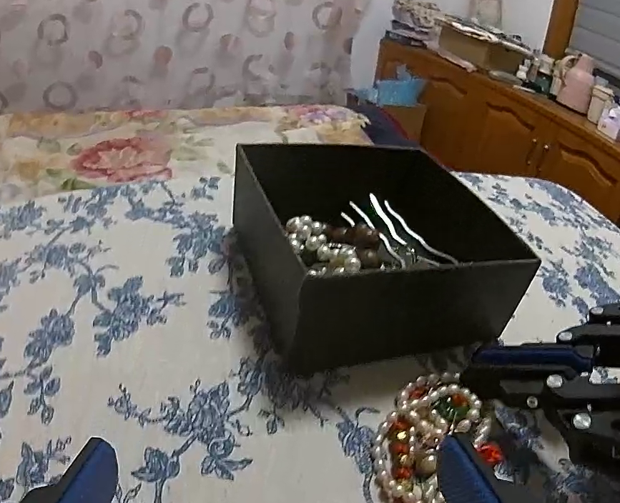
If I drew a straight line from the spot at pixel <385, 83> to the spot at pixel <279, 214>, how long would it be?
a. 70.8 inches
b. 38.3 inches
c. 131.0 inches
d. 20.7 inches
a. 70.8 inches
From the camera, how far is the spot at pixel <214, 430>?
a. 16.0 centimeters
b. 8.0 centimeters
a. 16.0 centimeters
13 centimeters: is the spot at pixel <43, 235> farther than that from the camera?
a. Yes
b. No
a. Yes
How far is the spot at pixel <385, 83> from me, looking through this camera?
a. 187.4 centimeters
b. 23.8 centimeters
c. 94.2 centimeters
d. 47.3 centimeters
a. 187.4 centimeters
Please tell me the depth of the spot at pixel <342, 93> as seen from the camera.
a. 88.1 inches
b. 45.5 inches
a. 88.1 inches
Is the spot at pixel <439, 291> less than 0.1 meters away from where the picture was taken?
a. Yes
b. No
b. No
